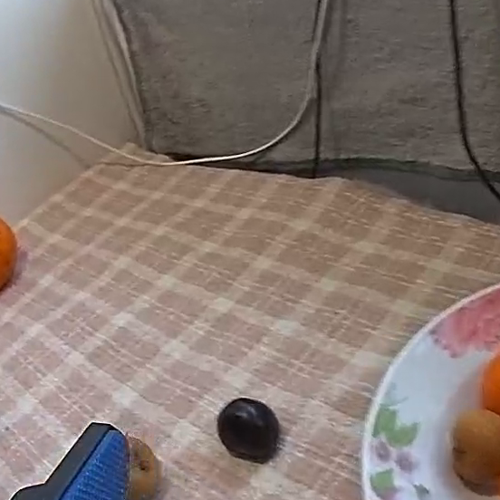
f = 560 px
the dark fruit at column 249, row 430 breadth: 2.7 cm
